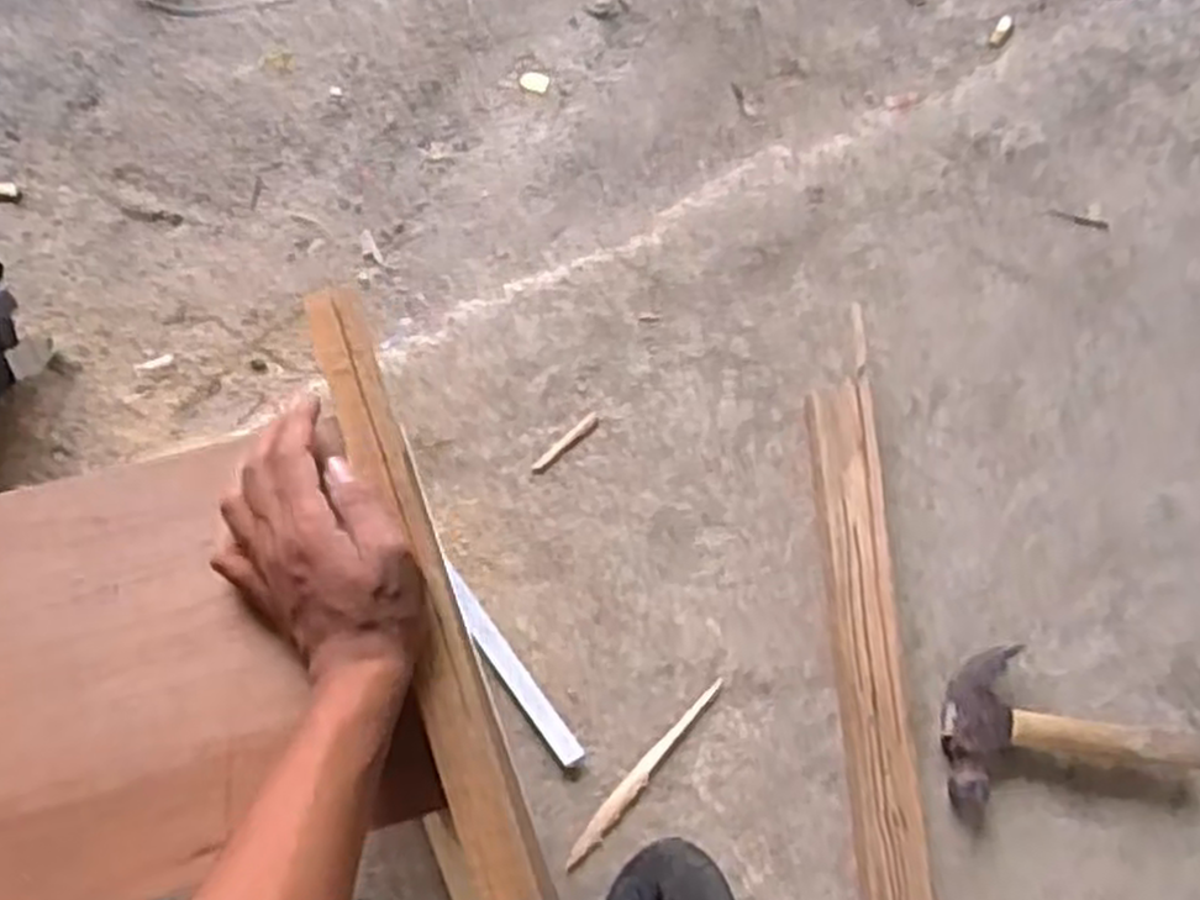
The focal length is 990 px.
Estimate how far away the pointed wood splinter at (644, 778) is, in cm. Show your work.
Edges: (720, 677), (567, 872)
Physical size ≈ 19.3 cm
Size in the image = sqrt((720 - 567)^2 + (872 - 677)^2) = 248 px
Depth = focal length * physical size / size in the image = 990 * 19.3 / 248 = 77.0 cm
